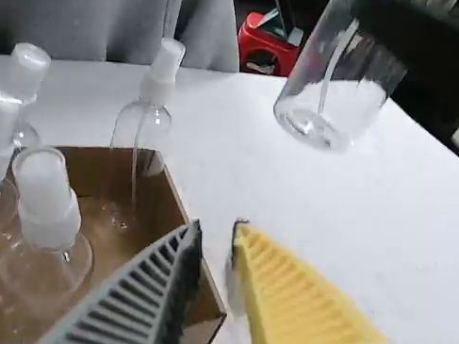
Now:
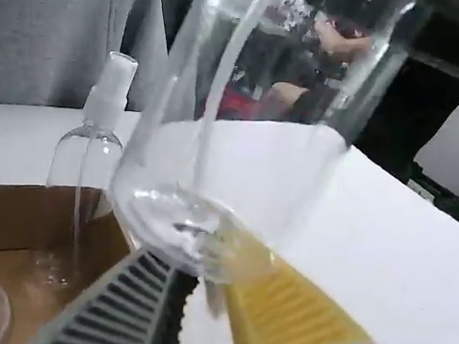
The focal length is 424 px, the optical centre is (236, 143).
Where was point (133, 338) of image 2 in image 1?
on the gripper
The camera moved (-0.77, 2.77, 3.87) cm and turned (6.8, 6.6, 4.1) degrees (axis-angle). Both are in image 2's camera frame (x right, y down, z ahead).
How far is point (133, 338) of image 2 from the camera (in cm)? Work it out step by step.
Match in image 1: it moves with the camera, so can't triangulate
Depth ≈ 8.3 cm
